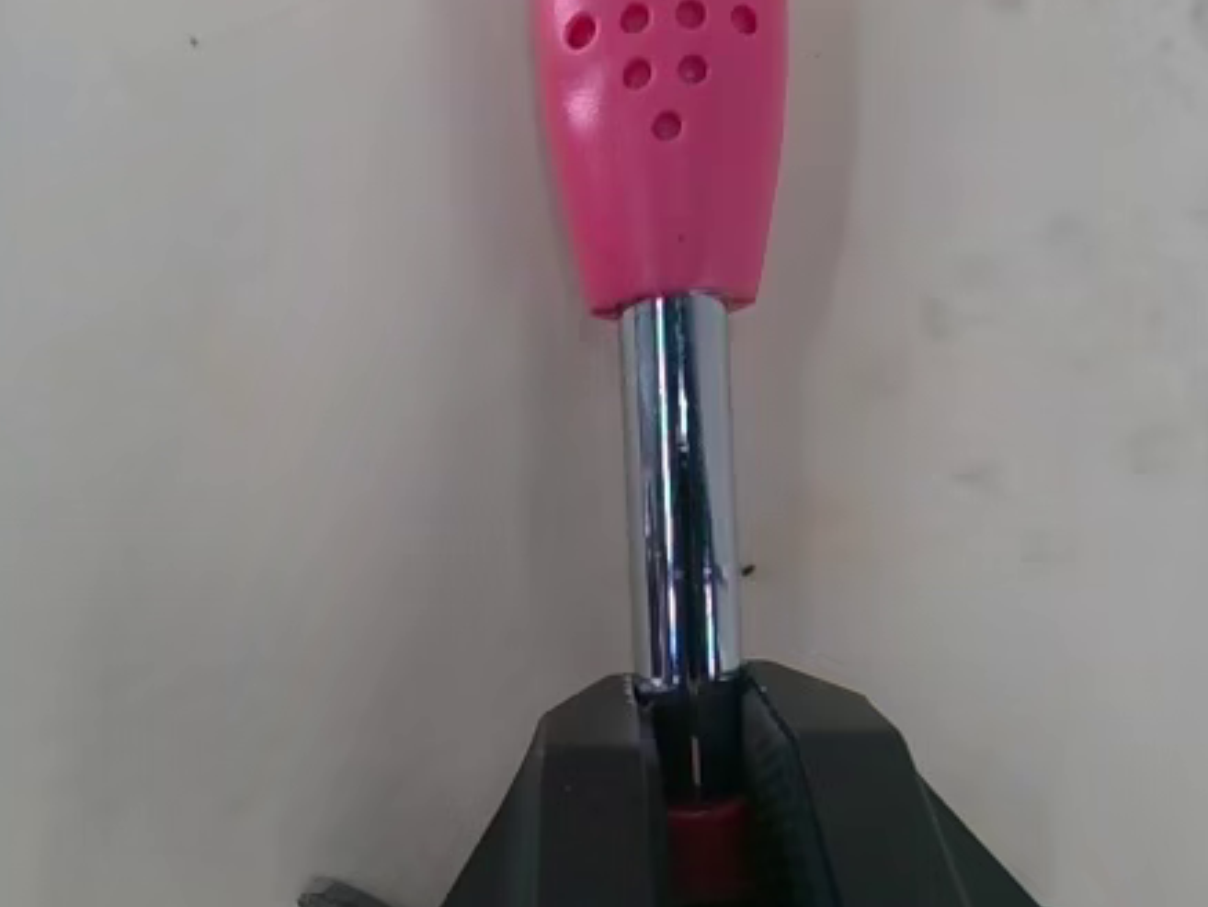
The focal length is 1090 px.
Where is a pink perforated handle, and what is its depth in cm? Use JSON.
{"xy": [663, 39], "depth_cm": 8.9}
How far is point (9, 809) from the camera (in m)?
0.099
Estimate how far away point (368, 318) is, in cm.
10.0
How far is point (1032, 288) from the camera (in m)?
0.100
